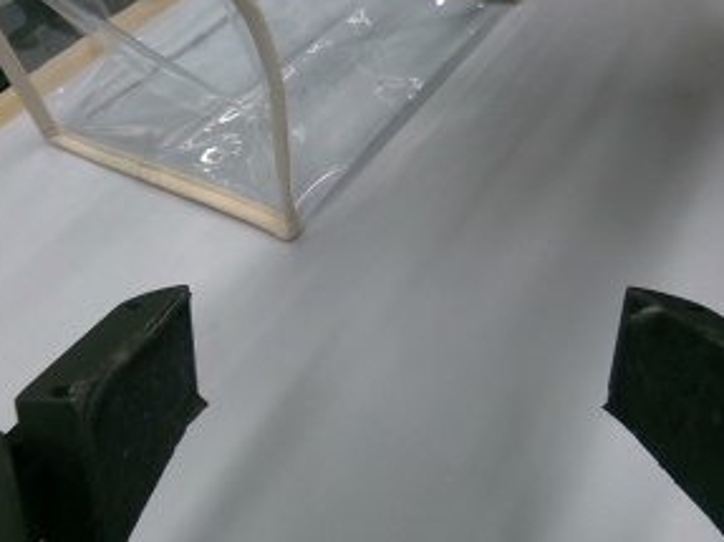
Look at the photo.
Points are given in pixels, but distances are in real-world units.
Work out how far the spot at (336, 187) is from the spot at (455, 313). Close to 99 millimeters.
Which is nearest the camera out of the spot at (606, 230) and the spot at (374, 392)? That would be the spot at (374, 392).
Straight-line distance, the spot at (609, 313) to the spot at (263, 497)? Looks like 148 millimeters.
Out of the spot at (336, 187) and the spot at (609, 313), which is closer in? The spot at (609, 313) is in front.
